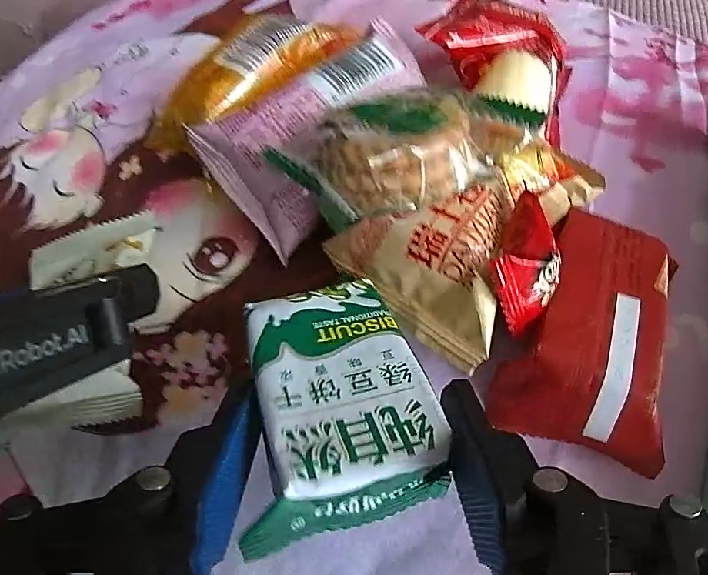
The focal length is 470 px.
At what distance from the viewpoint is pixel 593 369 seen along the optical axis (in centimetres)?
11.6

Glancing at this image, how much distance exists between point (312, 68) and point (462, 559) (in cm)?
18.2

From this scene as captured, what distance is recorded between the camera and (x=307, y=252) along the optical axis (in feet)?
0.58

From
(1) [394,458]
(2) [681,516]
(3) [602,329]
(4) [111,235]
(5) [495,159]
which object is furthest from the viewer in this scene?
(4) [111,235]

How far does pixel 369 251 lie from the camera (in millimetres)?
144

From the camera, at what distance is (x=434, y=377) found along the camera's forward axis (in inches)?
5.70

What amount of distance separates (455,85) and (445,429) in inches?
6.63

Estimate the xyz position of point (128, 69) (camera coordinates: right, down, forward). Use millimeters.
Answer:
(-145, -139, 256)

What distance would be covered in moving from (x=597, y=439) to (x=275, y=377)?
3.61 inches

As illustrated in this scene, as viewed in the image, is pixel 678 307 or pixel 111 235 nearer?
pixel 678 307

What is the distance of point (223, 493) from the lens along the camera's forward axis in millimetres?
82

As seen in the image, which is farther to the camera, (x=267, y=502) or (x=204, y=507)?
(x=267, y=502)

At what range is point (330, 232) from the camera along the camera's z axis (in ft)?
0.59

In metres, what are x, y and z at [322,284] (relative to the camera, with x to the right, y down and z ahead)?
(-0.011, -0.001, 0.169)

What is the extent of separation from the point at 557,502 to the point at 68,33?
1.585 feet

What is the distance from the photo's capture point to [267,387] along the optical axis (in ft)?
0.35

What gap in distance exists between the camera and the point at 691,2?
0.29m

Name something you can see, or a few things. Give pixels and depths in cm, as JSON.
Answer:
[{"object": "green biscuit pack", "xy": [345, 406], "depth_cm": 10.4}]
